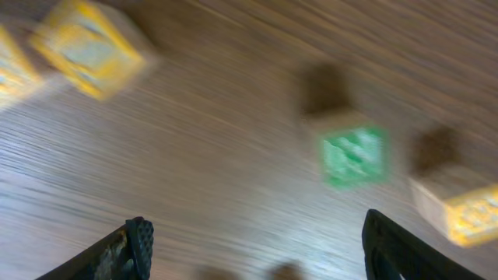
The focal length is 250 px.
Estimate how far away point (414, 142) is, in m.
0.159
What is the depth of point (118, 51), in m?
0.110
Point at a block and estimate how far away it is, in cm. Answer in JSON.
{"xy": [455, 194], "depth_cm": 14.3}
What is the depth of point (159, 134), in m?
0.153
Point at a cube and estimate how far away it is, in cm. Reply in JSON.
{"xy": [350, 139], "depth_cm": 13.0}
